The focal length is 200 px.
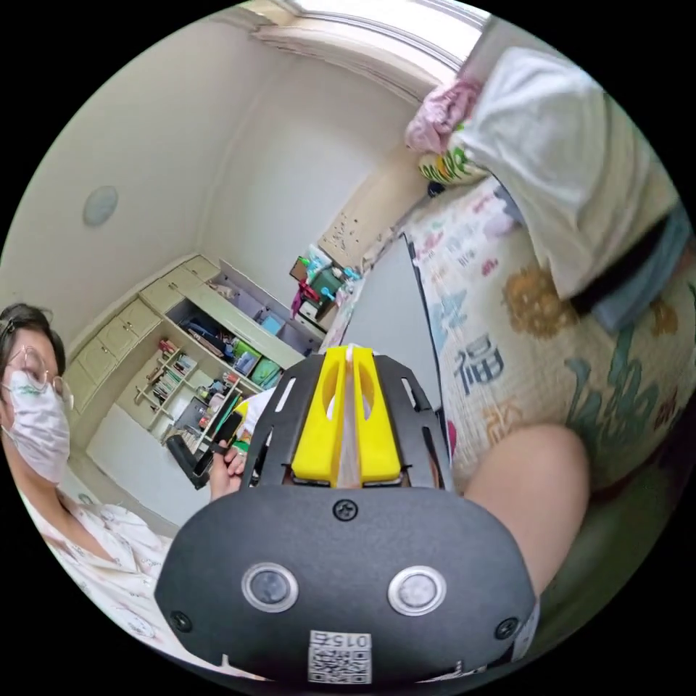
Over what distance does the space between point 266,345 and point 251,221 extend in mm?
2438

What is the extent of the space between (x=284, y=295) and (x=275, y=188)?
2062 mm

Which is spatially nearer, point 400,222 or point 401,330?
point 401,330

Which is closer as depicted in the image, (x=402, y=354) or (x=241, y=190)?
(x=402, y=354)

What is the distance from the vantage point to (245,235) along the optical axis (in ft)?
10.694

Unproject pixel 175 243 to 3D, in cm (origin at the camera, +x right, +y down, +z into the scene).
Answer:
(-335.8, -221.8, 287.7)

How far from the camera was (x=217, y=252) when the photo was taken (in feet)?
11.725

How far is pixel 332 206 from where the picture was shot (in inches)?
106.47

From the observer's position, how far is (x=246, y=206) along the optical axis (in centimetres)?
286.8

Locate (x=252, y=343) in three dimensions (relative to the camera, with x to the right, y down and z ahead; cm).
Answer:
(-177.9, -22.3, 377.7)

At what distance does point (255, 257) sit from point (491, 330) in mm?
4189

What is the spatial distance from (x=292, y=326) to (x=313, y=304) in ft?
3.983

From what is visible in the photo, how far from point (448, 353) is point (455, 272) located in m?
0.423

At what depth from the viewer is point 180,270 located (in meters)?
3.220

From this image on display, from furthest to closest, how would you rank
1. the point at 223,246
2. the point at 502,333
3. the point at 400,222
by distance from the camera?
1. the point at 223,246
2. the point at 400,222
3. the point at 502,333

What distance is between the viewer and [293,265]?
3.506 metres

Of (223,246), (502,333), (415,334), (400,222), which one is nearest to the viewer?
(502,333)

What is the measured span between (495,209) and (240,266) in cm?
437.1

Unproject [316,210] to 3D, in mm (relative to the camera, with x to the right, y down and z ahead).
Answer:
(-426, -2321, 2791)

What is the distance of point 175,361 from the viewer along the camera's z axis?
10.488 ft

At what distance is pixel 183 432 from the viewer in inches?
96.75

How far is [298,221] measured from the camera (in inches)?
116.50

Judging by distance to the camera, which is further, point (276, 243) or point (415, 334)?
point (276, 243)
